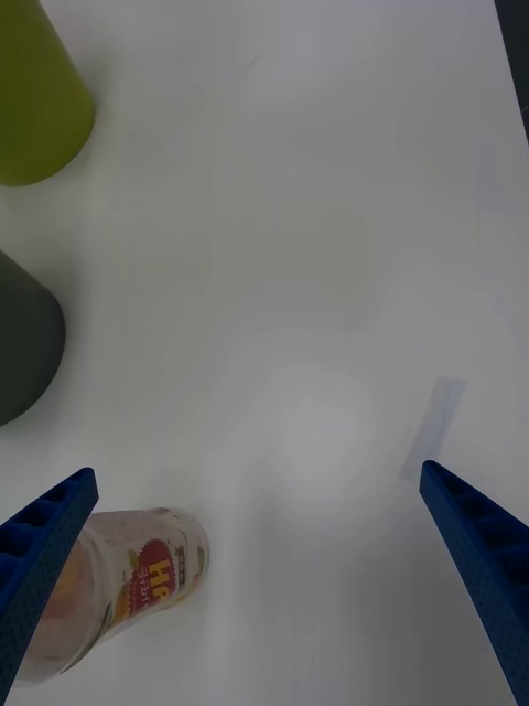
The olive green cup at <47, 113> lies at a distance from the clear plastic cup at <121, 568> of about 431 mm.
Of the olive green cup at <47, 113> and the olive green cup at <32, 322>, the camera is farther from the olive green cup at <47, 113>.
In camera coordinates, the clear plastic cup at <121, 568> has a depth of 214 mm.
